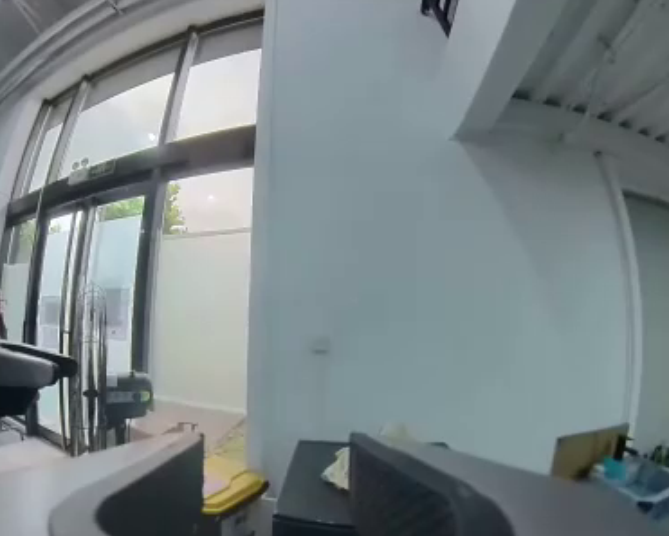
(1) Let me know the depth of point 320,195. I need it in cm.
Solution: 149.0 cm
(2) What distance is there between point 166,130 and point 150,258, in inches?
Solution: 45.7 in
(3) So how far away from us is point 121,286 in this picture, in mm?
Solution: 1754 mm
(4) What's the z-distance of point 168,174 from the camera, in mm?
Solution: 1935 mm
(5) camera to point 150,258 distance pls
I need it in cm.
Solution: 176.0 cm
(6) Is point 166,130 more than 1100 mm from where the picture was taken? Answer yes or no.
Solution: yes
